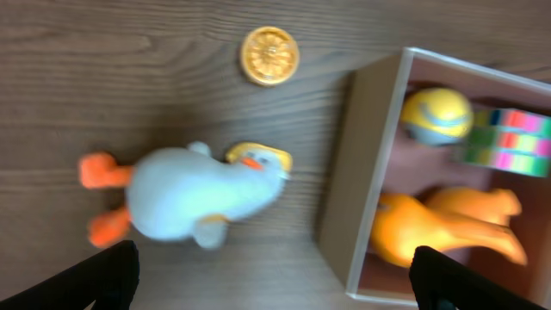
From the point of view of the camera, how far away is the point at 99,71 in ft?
0.828

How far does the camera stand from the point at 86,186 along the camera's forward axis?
0.797ft

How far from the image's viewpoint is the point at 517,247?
0.856 feet

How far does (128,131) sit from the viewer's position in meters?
0.262

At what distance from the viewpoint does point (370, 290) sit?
0.225 m

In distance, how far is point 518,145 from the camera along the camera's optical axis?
261 millimetres

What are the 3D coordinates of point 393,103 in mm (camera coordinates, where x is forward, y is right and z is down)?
(205, 86, -38)

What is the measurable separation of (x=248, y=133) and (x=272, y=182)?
66mm

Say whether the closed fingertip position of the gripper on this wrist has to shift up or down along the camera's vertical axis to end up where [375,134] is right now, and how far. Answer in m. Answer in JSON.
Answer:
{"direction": "up", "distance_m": 0.050}

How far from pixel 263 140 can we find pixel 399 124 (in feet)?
0.489

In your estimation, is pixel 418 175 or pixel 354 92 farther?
pixel 418 175

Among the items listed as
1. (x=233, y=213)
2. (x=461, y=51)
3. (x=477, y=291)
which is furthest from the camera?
(x=461, y=51)

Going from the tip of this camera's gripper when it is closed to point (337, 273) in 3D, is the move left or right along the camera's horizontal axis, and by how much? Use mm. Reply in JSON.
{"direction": "right", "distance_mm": 53}

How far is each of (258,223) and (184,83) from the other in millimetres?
157

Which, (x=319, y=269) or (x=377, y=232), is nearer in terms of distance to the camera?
(x=377, y=232)

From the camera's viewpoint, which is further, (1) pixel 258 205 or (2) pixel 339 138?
(2) pixel 339 138

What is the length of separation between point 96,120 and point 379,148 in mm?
249

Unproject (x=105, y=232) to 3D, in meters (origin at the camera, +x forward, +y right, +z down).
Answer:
(0.230, -0.142, 0.064)

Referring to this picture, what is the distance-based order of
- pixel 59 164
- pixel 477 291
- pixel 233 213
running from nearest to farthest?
1. pixel 477 291
2. pixel 233 213
3. pixel 59 164

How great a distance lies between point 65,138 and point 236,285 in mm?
218

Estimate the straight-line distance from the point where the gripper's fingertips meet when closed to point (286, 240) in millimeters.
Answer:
210

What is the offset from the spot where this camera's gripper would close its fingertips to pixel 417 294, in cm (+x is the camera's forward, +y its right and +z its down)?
(-0.4, 4.7, 1.2)

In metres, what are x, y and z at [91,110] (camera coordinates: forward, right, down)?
(0.255, -0.170, -0.042)

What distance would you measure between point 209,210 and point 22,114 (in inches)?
7.67

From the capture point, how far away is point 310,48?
28.0 centimetres

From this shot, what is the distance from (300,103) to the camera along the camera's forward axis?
0.284 meters

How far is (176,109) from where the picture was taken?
10.48 inches
